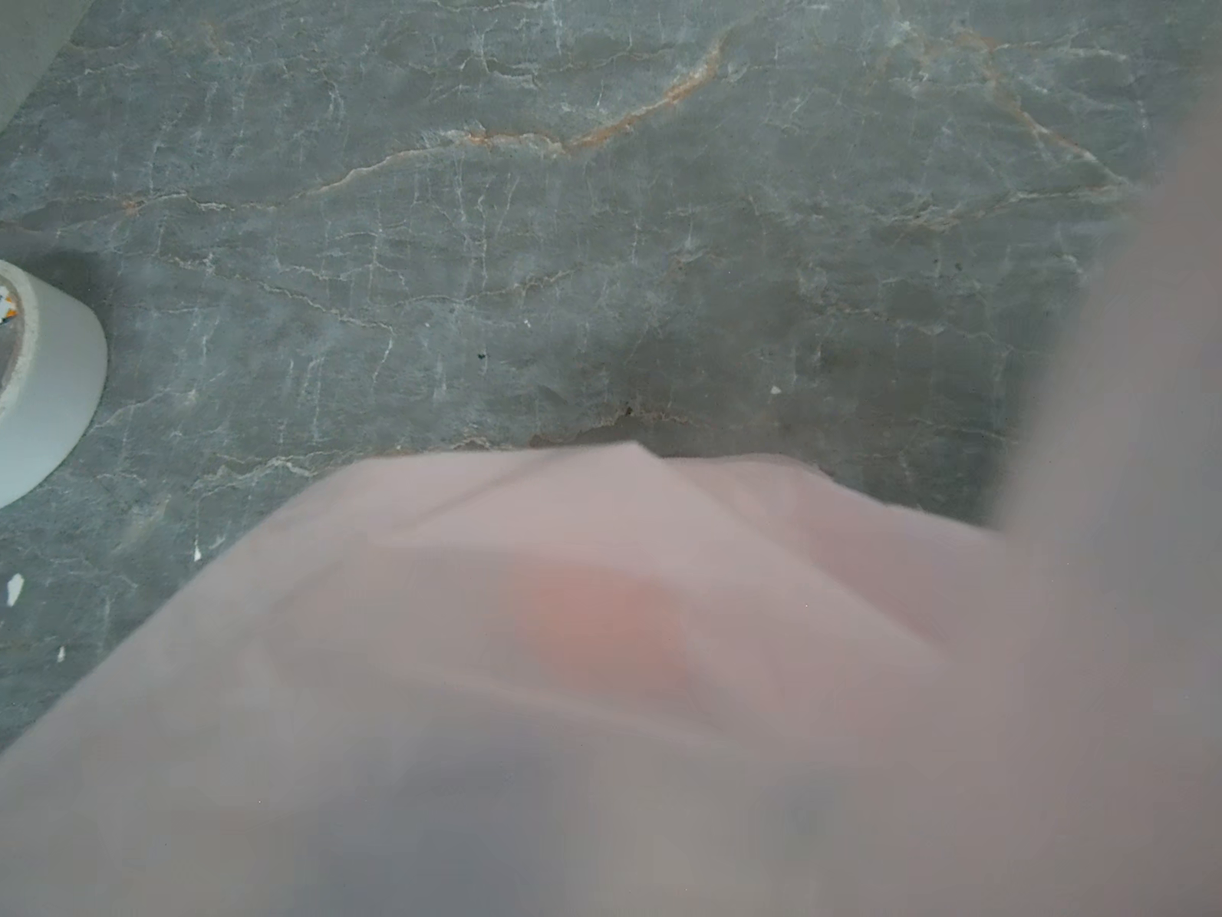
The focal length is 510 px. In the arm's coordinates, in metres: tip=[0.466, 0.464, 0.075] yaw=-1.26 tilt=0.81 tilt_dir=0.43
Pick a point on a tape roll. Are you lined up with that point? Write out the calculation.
Tape roll: at (30, 427)
Spot straight below the gripper: (649, 717)
Gap right in the image ≈ -0.221 m
Gap up in the image ≈ 0.090 m
Image right, in the arm's axes = (cos(yaw), sin(yaw)) = (cos(-1.26), sin(-1.26)) = (0.306, -0.952)
Image up, in the arm's axes = (-sin(yaw), cos(yaw)) = (0.952, 0.306)
Move = gap right × image right + gap up × image up = -0.221 × (0.306, -0.952) + 0.090 × (0.952, 0.306) = (0.018, 0.238) m
Goal = tip + move = (0.466, 0.464) + (0.018, 0.238) = (0.484, 0.702) m
Distance to move = √(0.018² + 0.238²) = 0.239 m
Lined up (within 0.02 m)? 0.239 ≥ 0.02, so no
